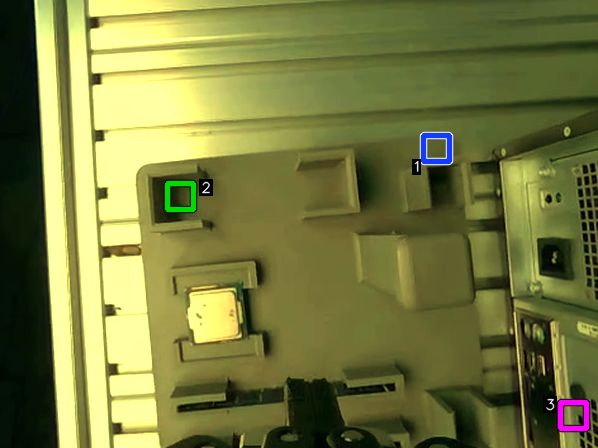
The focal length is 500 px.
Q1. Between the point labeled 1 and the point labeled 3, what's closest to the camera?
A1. the point labeled 3

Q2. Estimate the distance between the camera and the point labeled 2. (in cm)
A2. 33.1 centimeters

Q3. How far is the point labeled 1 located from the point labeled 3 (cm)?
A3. 17.7 centimeters

